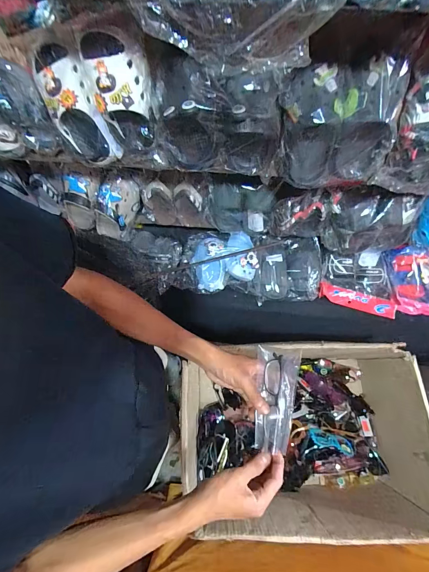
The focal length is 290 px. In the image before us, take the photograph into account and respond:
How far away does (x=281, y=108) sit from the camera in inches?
16.57

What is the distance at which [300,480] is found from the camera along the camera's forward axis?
764mm

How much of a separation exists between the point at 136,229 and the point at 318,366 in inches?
26.32

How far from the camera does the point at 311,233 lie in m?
0.74

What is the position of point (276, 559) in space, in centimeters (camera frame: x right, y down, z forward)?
(14.5, 63.6, 67.5)

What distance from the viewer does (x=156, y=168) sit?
1.734 feet

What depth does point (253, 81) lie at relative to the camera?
0.41 metres

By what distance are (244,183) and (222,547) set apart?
2.847ft

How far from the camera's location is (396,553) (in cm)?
71.0

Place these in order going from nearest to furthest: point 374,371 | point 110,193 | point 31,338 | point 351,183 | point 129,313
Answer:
point 31,338, point 129,313, point 351,183, point 110,193, point 374,371

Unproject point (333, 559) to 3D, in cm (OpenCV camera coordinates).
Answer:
(27.9, 64.1, 68.1)

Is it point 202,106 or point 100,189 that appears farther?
point 100,189

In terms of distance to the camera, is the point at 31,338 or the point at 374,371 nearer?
the point at 31,338

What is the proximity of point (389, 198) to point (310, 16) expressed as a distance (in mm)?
451

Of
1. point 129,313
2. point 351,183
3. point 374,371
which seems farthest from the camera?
point 374,371

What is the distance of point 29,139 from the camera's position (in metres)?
0.52

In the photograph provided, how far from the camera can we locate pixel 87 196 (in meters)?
0.69

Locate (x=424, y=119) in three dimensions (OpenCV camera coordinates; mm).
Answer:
(297, -236, 410)

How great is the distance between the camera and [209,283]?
75.7cm

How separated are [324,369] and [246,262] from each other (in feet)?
1.31

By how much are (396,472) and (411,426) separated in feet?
0.41

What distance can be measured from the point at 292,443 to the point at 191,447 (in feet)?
0.91

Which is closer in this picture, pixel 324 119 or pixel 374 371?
pixel 324 119
